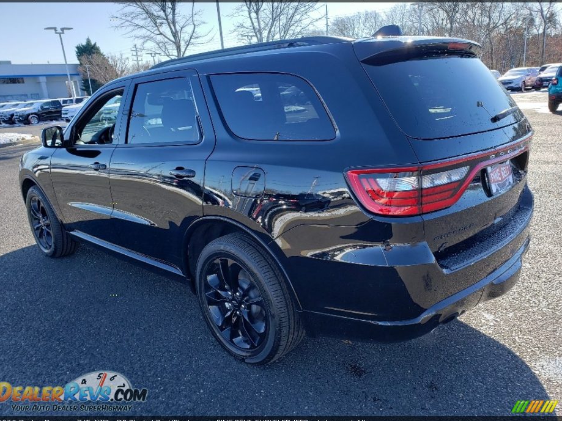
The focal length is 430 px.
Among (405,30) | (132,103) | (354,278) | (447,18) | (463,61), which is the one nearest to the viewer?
(354,278)

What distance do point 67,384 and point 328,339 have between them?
5.39ft

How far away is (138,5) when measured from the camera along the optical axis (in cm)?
2063

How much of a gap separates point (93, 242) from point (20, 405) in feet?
5.43

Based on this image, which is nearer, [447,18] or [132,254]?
[132,254]

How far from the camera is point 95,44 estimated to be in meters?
66.2

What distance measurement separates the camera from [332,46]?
2186 mm

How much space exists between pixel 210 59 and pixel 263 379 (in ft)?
6.73

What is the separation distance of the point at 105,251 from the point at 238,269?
171cm

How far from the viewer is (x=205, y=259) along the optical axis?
267 cm

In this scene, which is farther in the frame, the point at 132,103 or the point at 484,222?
the point at 132,103

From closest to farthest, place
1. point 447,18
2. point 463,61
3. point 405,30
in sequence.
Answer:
point 463,61 → point 447,18 → point 405,30

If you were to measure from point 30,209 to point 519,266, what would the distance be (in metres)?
4.80

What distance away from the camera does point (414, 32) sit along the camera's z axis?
41.3 m

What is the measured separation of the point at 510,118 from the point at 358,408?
6.07 ft

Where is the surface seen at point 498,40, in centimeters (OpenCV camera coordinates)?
(2594, -2032, 5066)

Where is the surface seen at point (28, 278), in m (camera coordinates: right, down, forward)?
(-2.43, 0.65, 4.10)

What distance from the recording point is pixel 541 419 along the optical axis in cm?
208

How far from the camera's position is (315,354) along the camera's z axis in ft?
8.91

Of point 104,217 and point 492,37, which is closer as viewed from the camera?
point 104,217

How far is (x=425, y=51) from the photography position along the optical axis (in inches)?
90.3

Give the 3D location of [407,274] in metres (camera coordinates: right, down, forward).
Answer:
(0.56, 0.28, 1.90)

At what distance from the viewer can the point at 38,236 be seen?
4792 mm
